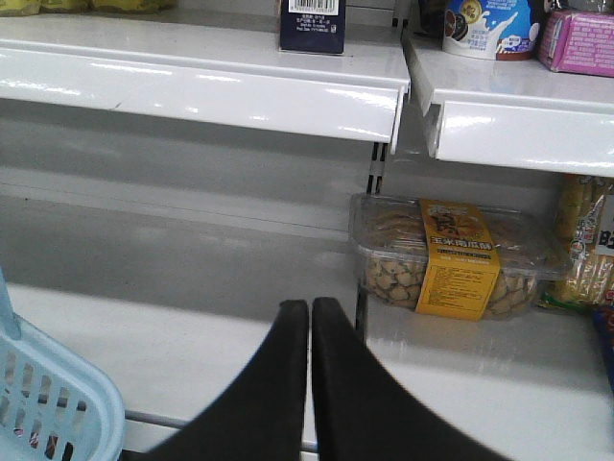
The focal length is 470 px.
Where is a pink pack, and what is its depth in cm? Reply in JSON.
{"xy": [580, 39], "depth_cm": 30.0}
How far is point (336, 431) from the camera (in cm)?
6.5
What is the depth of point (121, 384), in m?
0.435
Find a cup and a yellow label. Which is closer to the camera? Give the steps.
Cup: at (484, 23), depth ≈ 33.8 cm
Yellow label: at (451, 254), depth ≈ 50.3 cm
Comparison: 33.8 < 50.3
Closer: cup
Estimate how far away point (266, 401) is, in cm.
7.3
